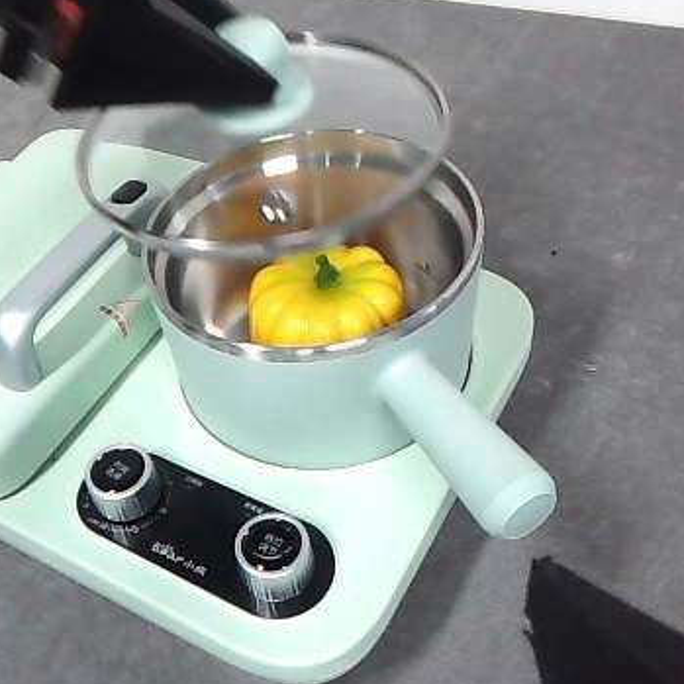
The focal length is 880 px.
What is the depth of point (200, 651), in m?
0.429
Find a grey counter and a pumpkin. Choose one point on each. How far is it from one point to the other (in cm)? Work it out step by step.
Grey counter: at (677, 206), depth ~ 57.2 cm
Pumpkin: at (326, 294), depth ~ 42.3 cm
Offset across the image ~ 25.4 cm
Depth offset = 57.2 - 42.3 = 14.9 cm
Distance = sqrt(offset across the image**2 + depth offset**2) = sqrt(25.4**2 + 14.9**2) = 29.4 cm
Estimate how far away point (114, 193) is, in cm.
47.7
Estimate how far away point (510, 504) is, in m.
0.322
